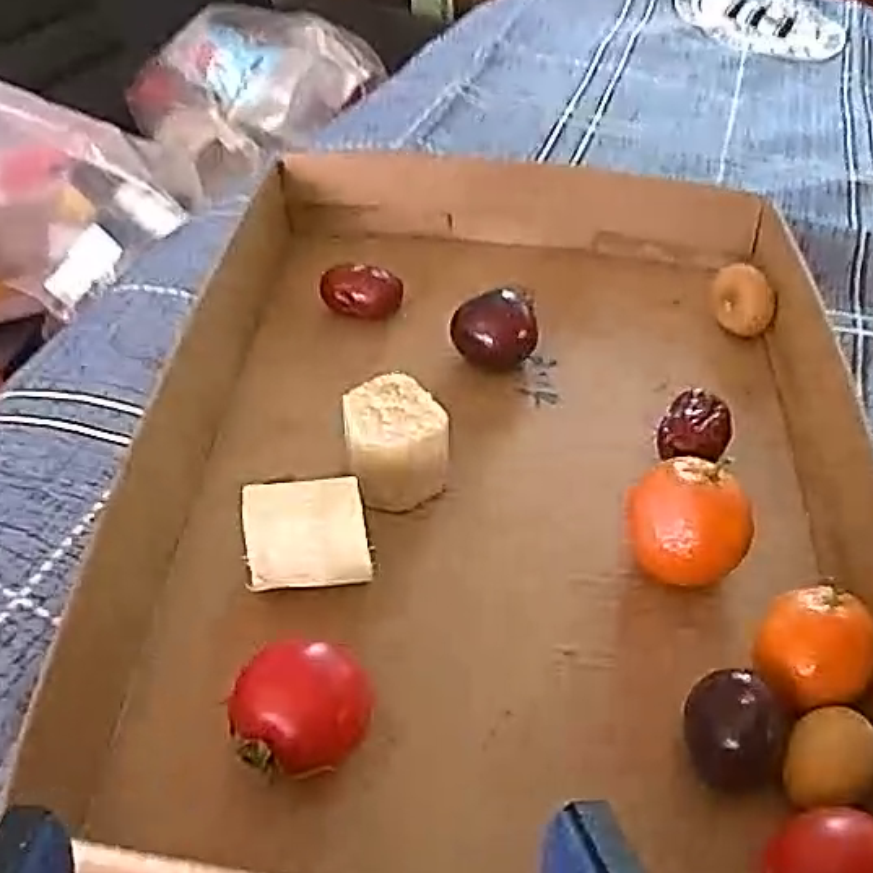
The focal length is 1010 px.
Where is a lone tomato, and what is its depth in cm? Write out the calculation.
Pixel: (299, 706)
Edge pixels: (228, 708), (374, 708)
Size in the image = 374 - 228 = 146 px
Physical size ≈ 3.3 cm
Depth = focal length × physical size / size in the image = 1010 × 3.3 / 146 = 22.8 cm
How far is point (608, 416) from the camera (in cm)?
31.4
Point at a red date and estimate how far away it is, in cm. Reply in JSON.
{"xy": [693, 425], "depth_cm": 28.7}
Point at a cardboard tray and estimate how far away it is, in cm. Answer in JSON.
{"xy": [171, 623], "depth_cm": 27.2}
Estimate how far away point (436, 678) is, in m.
0.253
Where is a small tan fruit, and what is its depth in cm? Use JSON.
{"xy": [742, 298], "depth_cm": 33.1}
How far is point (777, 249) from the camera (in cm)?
33.5
